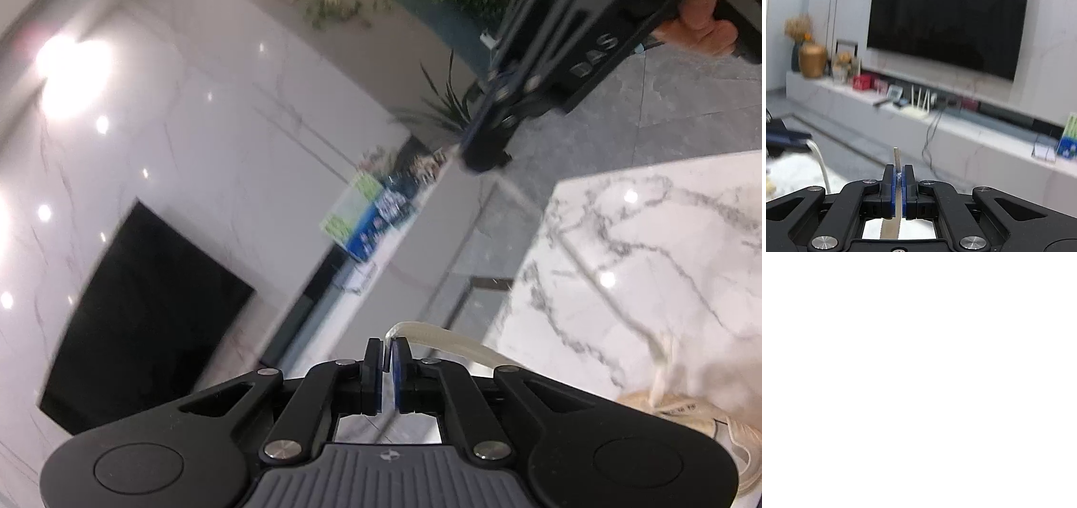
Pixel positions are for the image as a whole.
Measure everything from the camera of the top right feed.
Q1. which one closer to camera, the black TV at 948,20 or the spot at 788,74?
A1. the black TV at 948,20

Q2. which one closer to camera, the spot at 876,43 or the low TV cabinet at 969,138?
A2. the low TV cabinet at 969,138

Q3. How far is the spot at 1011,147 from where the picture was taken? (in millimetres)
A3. 1533 millimetres

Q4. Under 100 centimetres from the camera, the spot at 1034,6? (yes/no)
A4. no

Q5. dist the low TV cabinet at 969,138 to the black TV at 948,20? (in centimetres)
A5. 79.5 centimetres

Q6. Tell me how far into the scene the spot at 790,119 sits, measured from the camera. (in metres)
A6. 2.137 metres

